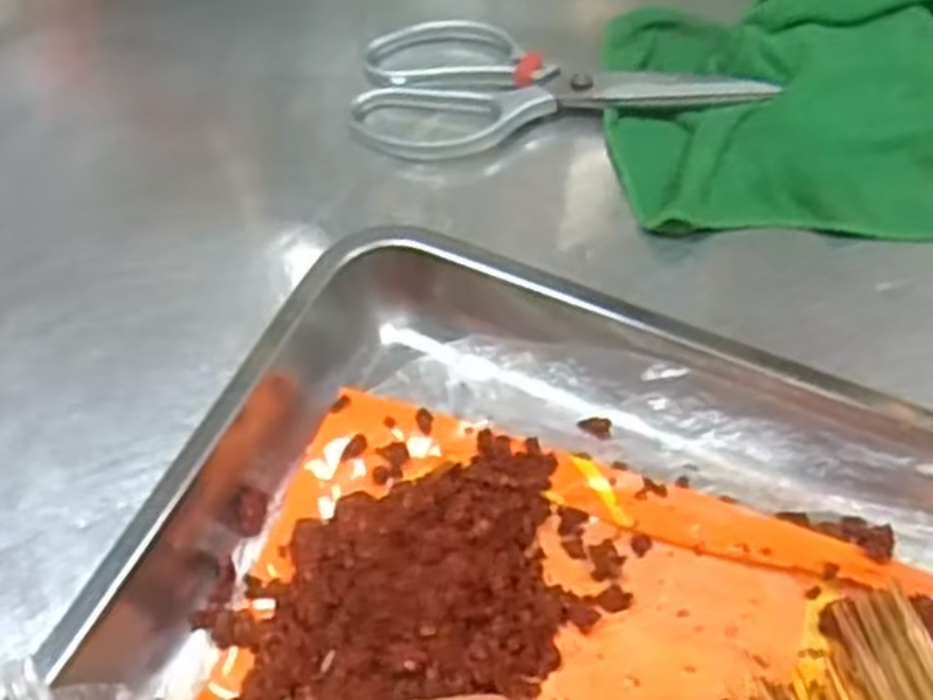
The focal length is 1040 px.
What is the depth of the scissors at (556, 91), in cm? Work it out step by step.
Edge pixels: (356, 96), (778, 94)
Real span across the line of sight: about 22.9 cm
Span in the image = sqrt((778 - 356)^2 + (96 - 94)^2) = 422 px
Depth = focal length * real span / span in the image = 1040 * 22.9 / 422 = 56.4 cm
